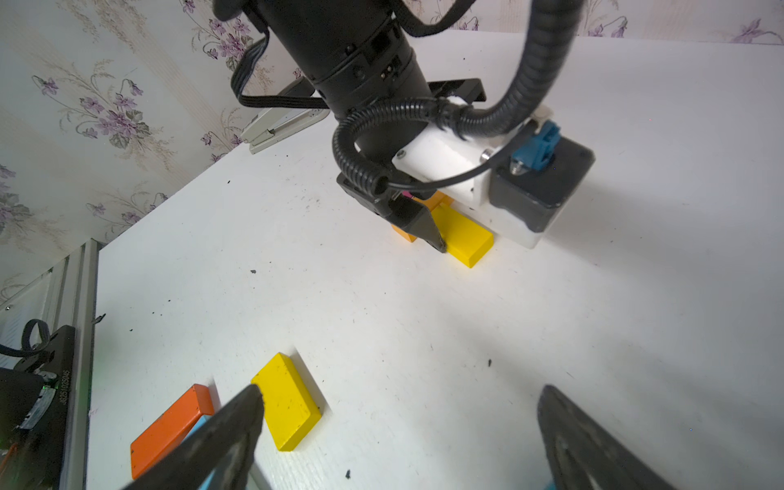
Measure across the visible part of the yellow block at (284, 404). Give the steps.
Physical span ~ 6.0 cm
Edges: (263, 367), (303, 437)
Apparent span = sqrt((303 - 263)**2 + (437 - 367)**2) = 81 px
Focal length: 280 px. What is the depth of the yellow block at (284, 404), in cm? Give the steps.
Distance = focal length * physical span / apparent span = 280 * 6.0 / 81 = 20.7 cm
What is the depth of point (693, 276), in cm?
17.9
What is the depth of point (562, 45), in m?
0.064
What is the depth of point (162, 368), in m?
0.276
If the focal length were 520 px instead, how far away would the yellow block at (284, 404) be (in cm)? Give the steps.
Distance = focal length * physical span / apparent span = 520 * 6.0 / 81 = 38.5 cm
